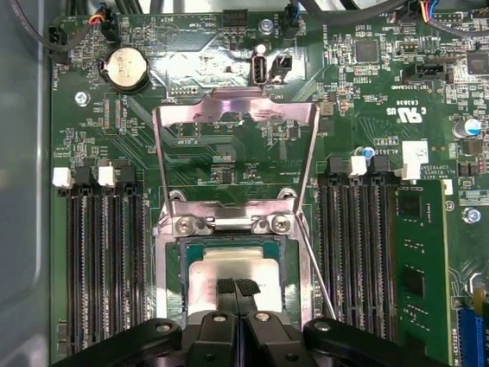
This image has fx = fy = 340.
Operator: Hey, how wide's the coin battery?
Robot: 0.023 meters
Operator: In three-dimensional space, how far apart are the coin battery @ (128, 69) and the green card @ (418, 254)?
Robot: 0.159 meters
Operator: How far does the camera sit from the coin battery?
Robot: 0.169 meters
